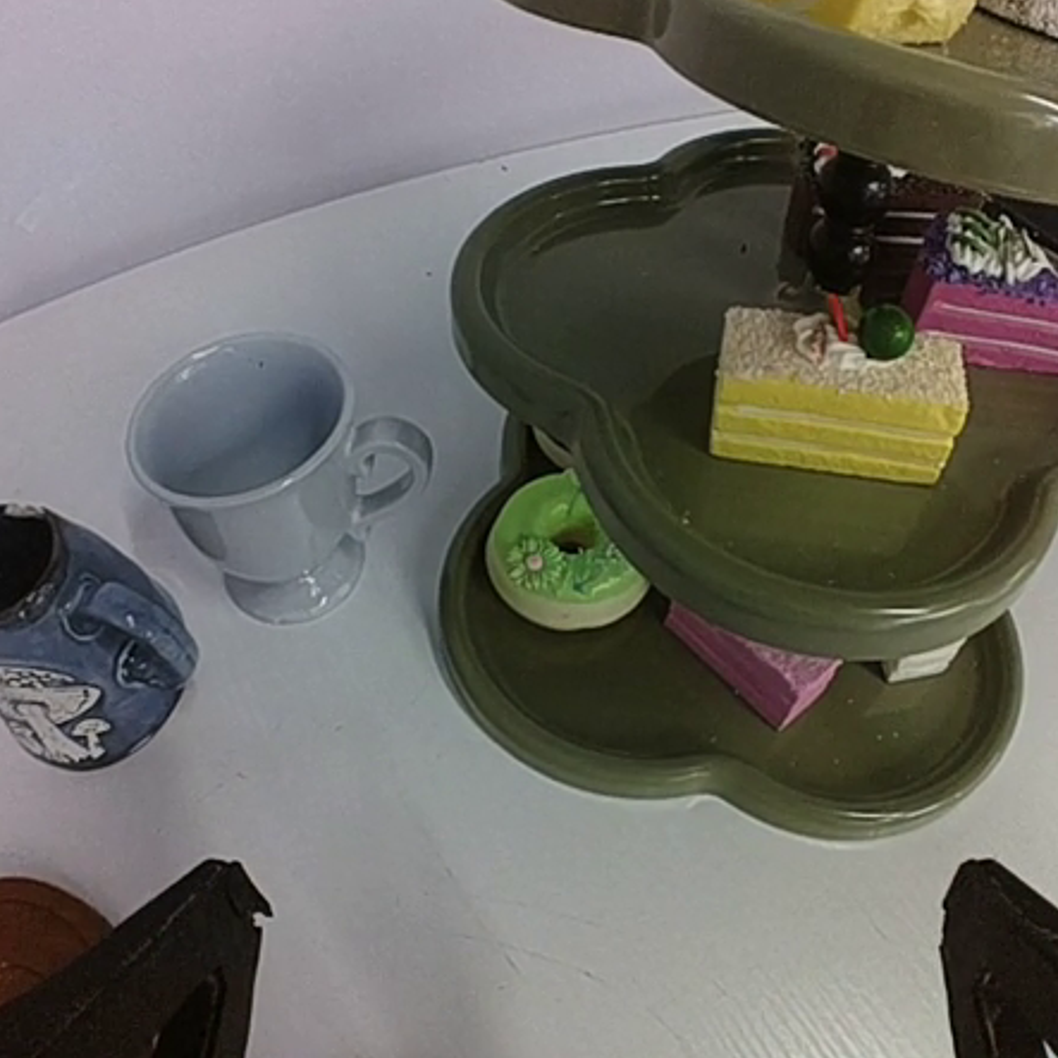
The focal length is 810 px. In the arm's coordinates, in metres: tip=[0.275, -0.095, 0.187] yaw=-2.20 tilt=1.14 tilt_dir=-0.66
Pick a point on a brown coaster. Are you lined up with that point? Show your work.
Brown coaster: at (3, 932)
Where the gripper would land if lowered vertically: (566, 1014)
Gap right in the picture ≈ -0.214 m
Gap up in the picture ≈ -0.005 m, after correcting for the viewing angle (in raw pixels, the point is above the landing spot)
Picture right, in the arm's axes = (cos(yaw), sin(yaw)) = (cos(-2.20), sin(-2.20)) = (-0.589, -0.808)
Picture up, in the arm's axes = (-sin(yaw), cos(yaw)) = (0.808, -0.589)
Move = gap right · picture right + gap up · picture up = -0.214 · (-0.589, -0.808) + (-0.005) · (0.808, -0.589) = (0.122, 0.176) m
Target = tip + move = (0.275, -0.095) + (0.122, 0.176) = (0.397, 0.081) m
Length of the move = √(0.122² + 0.176²) = 0.214 m
Lined up (within 0.02 m)? 0.214 ≥ 0.02, so no
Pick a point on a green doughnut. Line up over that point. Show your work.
Green doughnut: at (550, 560)
Where the gripper would land if lowered vertically: (566, 1014)
Gap right in the picture ≈ -0.011 m
Gap up in the picture ≈ 0.161 m
Picture right, in the arm's axes = (cos(yaw), sin(yaw)) = (cos(-2.20), sin(-2.20)) = (-0.589, -0.808)
Picture up, in the arm's axes = (-sin(yaw), cos(yaw)) = (0.808, -0.589)
Move = gap right · picture right + gap up · picture up = -0.011 · (-0.589, -0.808) + 0.161 · (0.808, -0.589) = (0.137, -0.086) m
Target = tip + move = (0.275, -0.095) + (0.137, -0.086) = (0.412, -0.181) m
Length of the move = √(0.137² + (-0.086)²) = 0.162 m
Already lined up (within 0.02 m)? 0.162 ≥ 0.02, so no
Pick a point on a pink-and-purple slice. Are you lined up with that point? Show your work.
Pink-and-purple slice: at (1044, 323)
Where the gripper would land if lowered vertically: (566, 1014)
Gap right in the picture ≈ 0.144 m
Gap up in the picture ≈ 0.176 m
Picture right, in the arm's axes = (cos(yaw), sin(yaw)) = (cos(-2.20), sin(-2.20)) = (-0.589, -0.808)
Picture up, in the arm's axes = (-sin(yaw), cos(yaw)) = (0.808, -0.589)
Move = gap right · picture right + gap up · picture up = 0.144 · (-0.589, -0.808) + 0.176 · (0.808, -0.589) = (0.057, -0.220) m
Target = tip + move = (0.275, -0.095) + (0.057, -0.220) = (0.332, -0.315) m
Length of the move = √(0.057² + (-0.220)²) = 0.227 m
Lined up (within 0.02 m)? 0.227 ≥ 0.02, so no
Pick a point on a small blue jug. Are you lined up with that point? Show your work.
Small blue jug: at (80, 646)
Where the gripper would land if lowered vertically: (566, 1014)
Gap right in the picture ≈ -0.177 m
Gap up in the picture ≈ 0.097 m
Picture right, in the arm's axes = (cos(yaw), sin(yaw)) = (cos(-2.20), sin(-2.20)) = (-0.589, -0.808)
Picture up, in the arm's axes = (-sin(yaw), cos(yaw)) = (0.808, -0.589)
Move = gap right · picture right + gap up · picture up = -0.177 · (-0.589, -0.808) + 0.097 · (0.808, -0.589) = (0.183, 0.086) m
Target = tip + move = (0.275, -0.095) + (0.183, 0.086) = (0.458, -0.009) m
Length of the move = √(0.183² + 0.086²) = 0.202 m
Lined up (within 0.02 m)? 0.202 ≥ 0.02, so no
